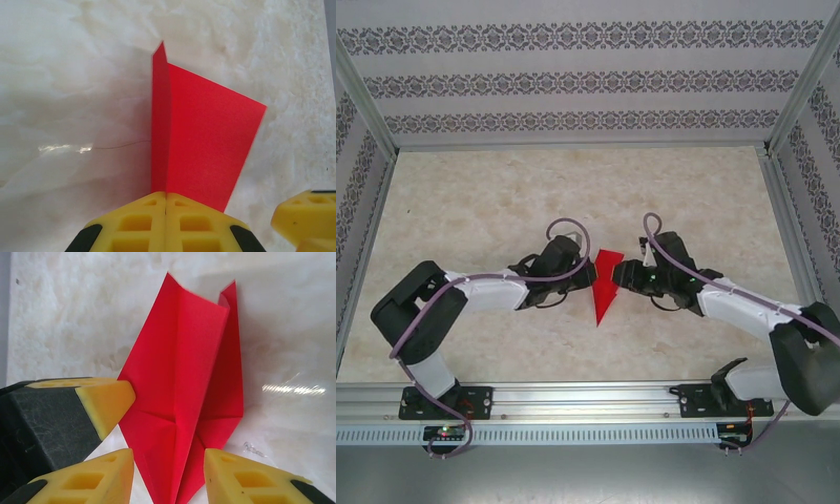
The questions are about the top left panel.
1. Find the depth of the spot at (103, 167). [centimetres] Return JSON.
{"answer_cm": 12.5}
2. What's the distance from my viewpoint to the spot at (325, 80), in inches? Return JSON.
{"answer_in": 15.9}
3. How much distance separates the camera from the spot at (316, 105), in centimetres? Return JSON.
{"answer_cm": 36.2}
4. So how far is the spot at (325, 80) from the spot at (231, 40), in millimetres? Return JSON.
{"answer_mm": 308}
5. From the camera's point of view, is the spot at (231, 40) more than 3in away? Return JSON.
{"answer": true}
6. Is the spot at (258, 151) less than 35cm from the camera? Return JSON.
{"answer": true}
